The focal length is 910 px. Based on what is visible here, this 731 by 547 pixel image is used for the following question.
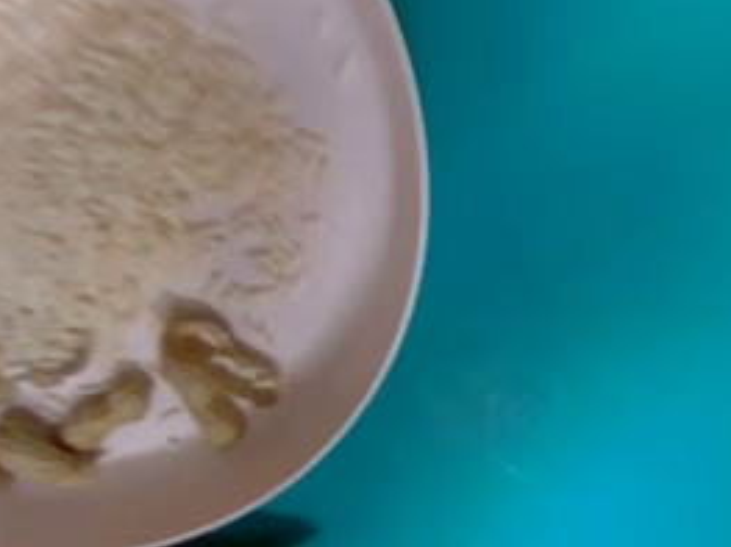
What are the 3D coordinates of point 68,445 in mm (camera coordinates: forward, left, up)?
(234, 70, -42)

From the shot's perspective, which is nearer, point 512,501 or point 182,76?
point 182,76

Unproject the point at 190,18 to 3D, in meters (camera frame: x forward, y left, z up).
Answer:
(0.195, 0.033, 0.050)

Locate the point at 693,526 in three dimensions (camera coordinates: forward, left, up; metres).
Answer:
(0.232, -0.089, -0.069)

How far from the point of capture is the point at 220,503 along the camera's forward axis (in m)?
0.224

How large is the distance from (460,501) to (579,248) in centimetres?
7.7

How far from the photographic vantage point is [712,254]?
0.667 ft

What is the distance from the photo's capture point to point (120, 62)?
195 mm

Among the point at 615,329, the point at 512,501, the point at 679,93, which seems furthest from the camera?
the point at 512,501

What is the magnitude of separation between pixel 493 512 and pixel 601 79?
0.381 feet

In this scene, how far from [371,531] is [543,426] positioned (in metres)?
0.056

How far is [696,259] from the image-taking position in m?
0.204

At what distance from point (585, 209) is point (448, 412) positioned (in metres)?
0.062

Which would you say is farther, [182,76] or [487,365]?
[487,365]

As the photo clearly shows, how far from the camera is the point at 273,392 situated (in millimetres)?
222

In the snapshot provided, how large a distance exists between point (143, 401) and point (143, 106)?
70mm

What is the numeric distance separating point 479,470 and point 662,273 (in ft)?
0.233

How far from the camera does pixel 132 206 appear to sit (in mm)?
205

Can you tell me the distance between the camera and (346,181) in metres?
0.203

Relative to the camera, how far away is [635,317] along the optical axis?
211 mm

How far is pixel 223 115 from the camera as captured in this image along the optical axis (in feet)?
0.657

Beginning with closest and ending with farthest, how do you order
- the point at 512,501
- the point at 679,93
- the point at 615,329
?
the point at 679,93, the point at 615,329, the point at 512,501

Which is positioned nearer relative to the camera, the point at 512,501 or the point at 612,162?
the point at 612,162
